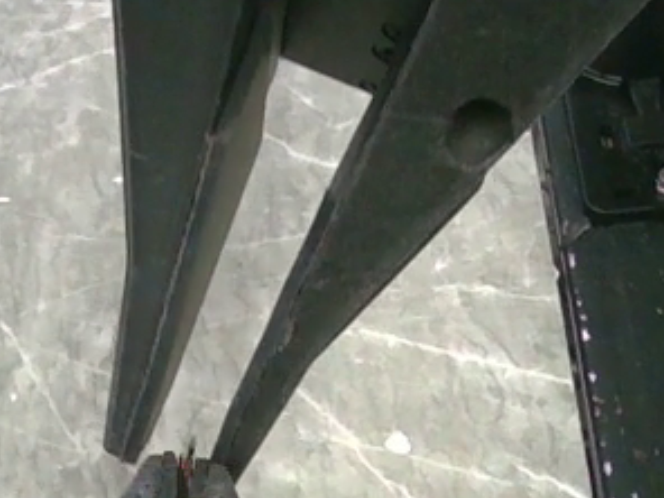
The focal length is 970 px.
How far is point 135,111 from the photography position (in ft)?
0.413

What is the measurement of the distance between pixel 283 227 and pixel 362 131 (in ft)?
1.153

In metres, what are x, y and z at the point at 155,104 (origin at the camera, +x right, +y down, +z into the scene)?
(-0.023, -0.018, 0.125)

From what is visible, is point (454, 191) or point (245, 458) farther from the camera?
point (245, 458)

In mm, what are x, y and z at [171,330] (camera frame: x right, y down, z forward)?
(-24, 12, 143)

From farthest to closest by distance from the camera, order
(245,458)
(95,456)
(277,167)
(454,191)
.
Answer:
(277,167) > (95,456) > (245,458) > (454,191)

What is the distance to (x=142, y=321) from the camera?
0.464 ft

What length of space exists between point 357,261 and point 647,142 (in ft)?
1.170

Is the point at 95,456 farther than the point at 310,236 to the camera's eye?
Yes

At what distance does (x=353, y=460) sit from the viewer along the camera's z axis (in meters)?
0.395

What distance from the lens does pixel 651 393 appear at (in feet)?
1.293

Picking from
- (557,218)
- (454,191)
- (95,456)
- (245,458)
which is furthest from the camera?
(557,218)

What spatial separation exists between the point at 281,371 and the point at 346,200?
0.030 meters

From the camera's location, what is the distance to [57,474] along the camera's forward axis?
0.411 metres

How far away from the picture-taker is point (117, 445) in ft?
0.506

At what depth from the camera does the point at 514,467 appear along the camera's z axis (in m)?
0.384

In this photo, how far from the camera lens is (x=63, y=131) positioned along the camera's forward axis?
54.6 centimetres

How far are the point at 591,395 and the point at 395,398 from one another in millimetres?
78

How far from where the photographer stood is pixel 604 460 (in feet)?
1.248

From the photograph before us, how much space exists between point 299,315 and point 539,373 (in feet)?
0.949

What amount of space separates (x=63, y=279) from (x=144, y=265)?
35.9 centimetres

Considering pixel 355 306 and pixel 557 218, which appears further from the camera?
pixel 557 218

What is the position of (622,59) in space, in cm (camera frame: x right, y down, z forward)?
(13.1, -8.5, 47.1)
